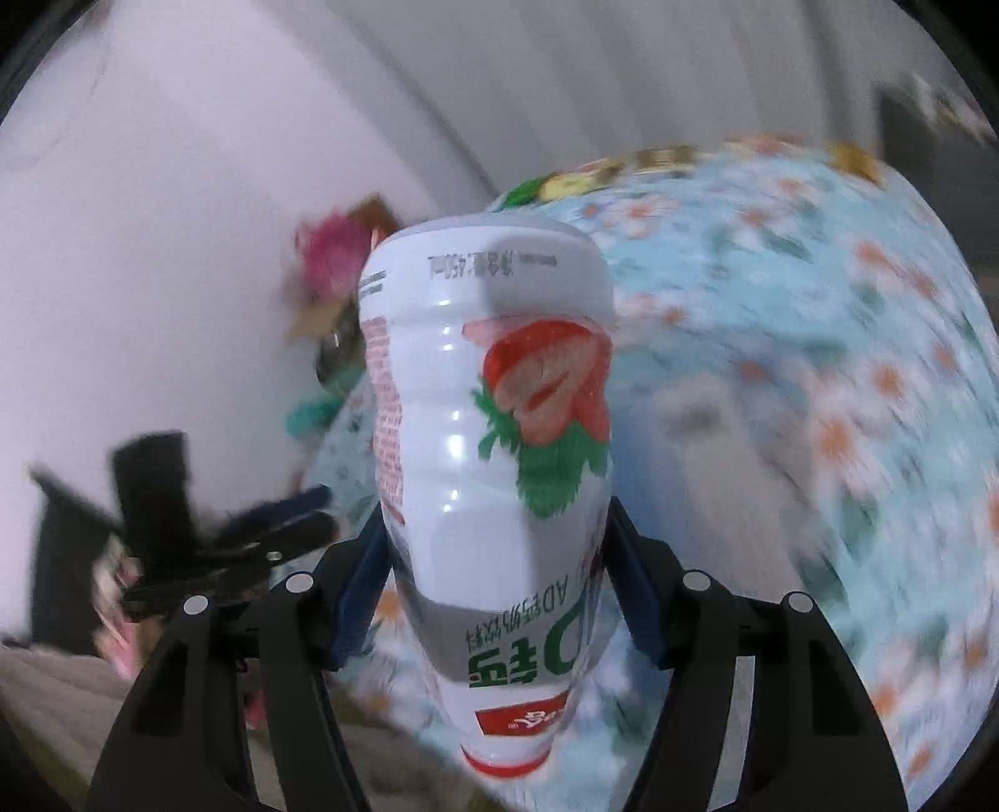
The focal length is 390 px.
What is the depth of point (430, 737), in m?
0.15
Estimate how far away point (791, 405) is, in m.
0.15
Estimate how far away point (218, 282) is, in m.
1.07
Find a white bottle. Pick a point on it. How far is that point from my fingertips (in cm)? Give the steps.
Where the fingertips would meet: pixel (499, 517), depth ≈ 12.9 cm
White bottle: pixel (487, 316), depth ≈ 7.3 cm
Forward = object depth - fingertip depth = 7.3 - 12.9 = -5.6 cm
Right of the fingertips ≈ -0.3 cm
Down from the fingertips ≈ -5.5 cm
Distance = √(forward² + right² + down²) = √((-5.6)² + (-0.3)² + (-5.5)²) = 7.9 cm
